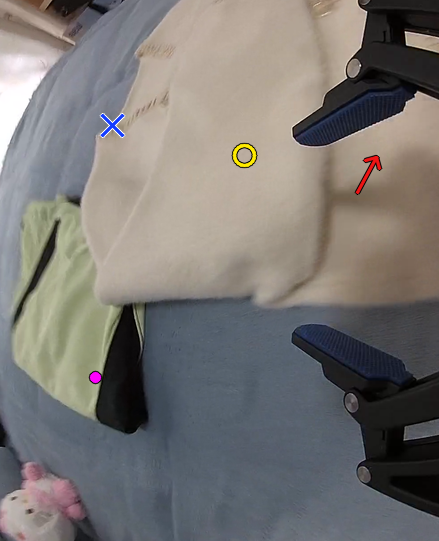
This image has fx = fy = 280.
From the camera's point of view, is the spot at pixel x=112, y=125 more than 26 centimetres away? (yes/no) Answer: yes
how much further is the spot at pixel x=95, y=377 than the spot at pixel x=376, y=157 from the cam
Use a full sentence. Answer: Relative to the camera, the spot at pixel x=95, y=377 is deeper than the spot at pixel x=376, y=157 by 12.0 centimetres.
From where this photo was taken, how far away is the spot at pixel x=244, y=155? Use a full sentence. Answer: From the lens, the spot at pixel x=244, y=155 is about 19.3 centimetres away.
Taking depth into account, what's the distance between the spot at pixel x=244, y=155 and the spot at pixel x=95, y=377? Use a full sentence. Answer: The distance of the spot at pixel x=244, y=155 from the spot at pixel x=95, y=377 is about 26.3 centimetres.
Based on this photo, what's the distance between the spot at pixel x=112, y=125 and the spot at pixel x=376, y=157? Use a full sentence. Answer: The 3D distance between the spot at pixel x=112, y=125 and the spot at pixel x=376, y=157 comes to 37.4 centimetres.
